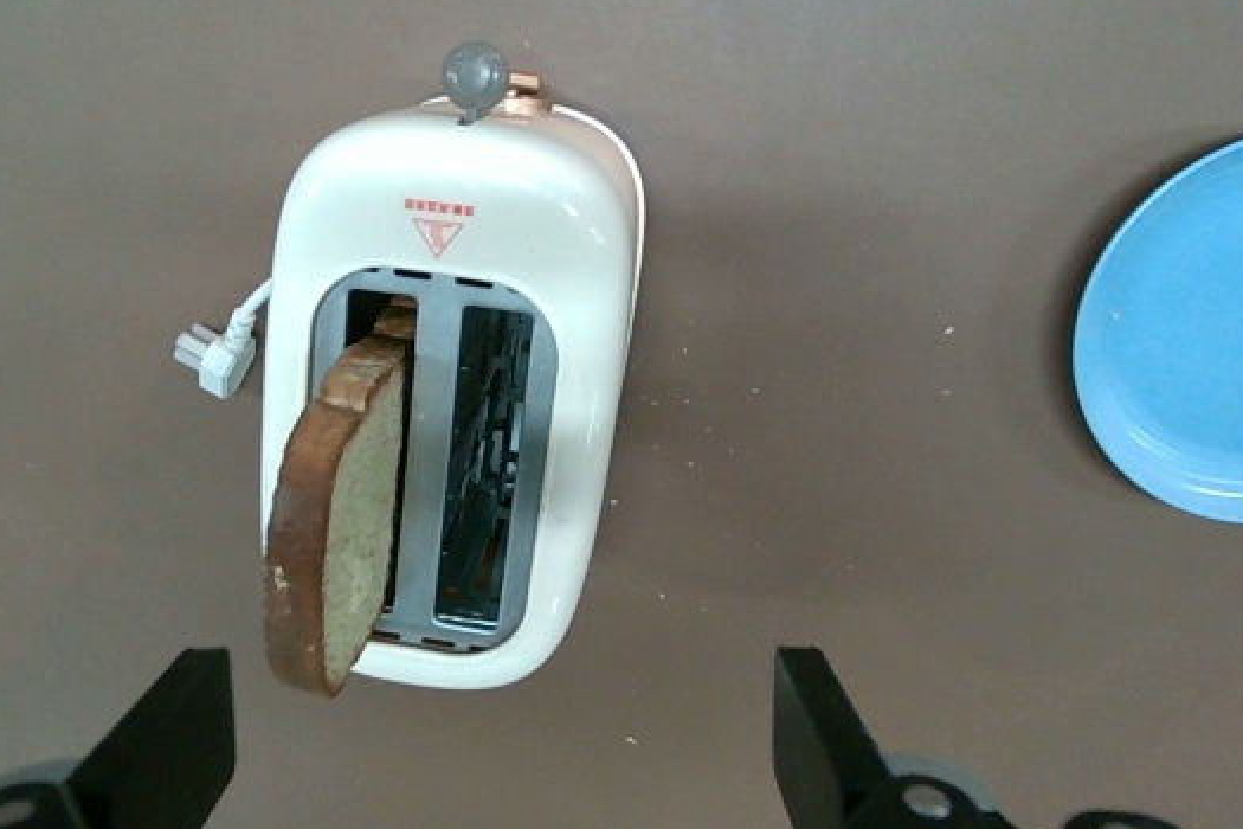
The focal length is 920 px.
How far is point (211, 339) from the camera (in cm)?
49.2
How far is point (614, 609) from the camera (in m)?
0.531
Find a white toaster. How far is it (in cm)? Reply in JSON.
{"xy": [581, 219], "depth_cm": 31.1}
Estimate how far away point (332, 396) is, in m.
0.297
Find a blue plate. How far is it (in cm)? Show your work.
Pixel: (1211, 335)
Opposite edges: (1192, 164), (1192, 512)
Apparent size = 512 - 164 = 348 px
Real size ≈ 17.8 cm
Depth = focal length * real size / apparent size = 920 * 17.8 / 348 = 47.1 cm
